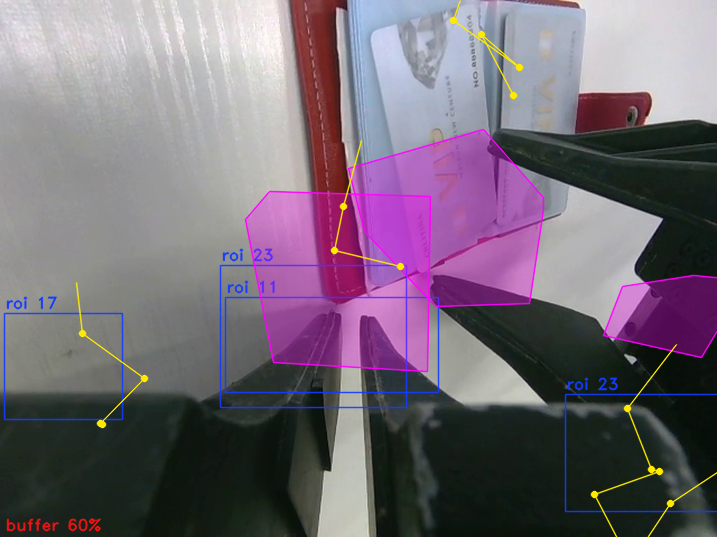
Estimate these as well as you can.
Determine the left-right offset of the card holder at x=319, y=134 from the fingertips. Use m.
Left by 0.008 meters.
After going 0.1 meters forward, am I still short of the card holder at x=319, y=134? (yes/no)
No.
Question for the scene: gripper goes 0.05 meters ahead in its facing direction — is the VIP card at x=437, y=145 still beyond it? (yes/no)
Yes.
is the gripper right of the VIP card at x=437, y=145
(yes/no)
No.
